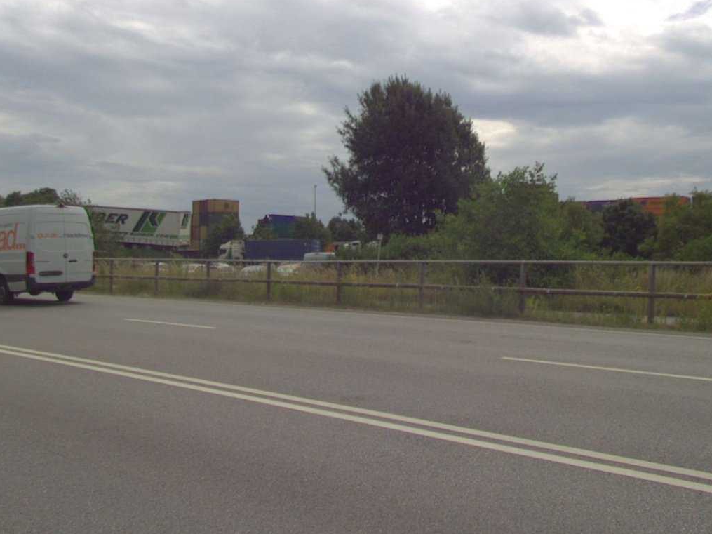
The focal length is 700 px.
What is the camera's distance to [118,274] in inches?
735

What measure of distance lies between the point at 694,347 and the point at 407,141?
34.0 m

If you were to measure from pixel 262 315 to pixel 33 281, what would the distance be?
696 cm

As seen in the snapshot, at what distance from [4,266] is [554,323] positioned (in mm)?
14425

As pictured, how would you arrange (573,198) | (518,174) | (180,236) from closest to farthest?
(518,174) < (573,198) < (180,236)

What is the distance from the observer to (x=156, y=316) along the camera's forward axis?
15.9 metres

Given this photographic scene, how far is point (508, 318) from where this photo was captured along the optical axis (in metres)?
14.3

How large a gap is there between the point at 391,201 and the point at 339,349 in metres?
34.1

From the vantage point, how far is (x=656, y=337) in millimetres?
11065

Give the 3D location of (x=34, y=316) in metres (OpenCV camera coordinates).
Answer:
(-7.54, 1.10, 16.63)

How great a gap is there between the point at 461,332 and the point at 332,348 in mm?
2760

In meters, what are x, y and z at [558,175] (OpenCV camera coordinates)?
(5.76, -2.55, 19.71)

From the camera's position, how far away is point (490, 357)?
9.38 meters

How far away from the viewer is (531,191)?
20.1 metres

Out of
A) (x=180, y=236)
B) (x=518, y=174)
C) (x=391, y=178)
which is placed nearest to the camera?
(x=518, y=174)

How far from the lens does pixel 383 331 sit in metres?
12.6

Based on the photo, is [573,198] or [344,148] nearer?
[573,198]

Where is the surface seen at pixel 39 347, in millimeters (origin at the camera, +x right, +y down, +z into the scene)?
(-4909, 1216, 11011)

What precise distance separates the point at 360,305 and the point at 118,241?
679 cm

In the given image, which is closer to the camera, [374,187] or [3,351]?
[3,351]

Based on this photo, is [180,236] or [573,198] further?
[180,236]

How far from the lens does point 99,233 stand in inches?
719

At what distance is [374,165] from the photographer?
4524cm
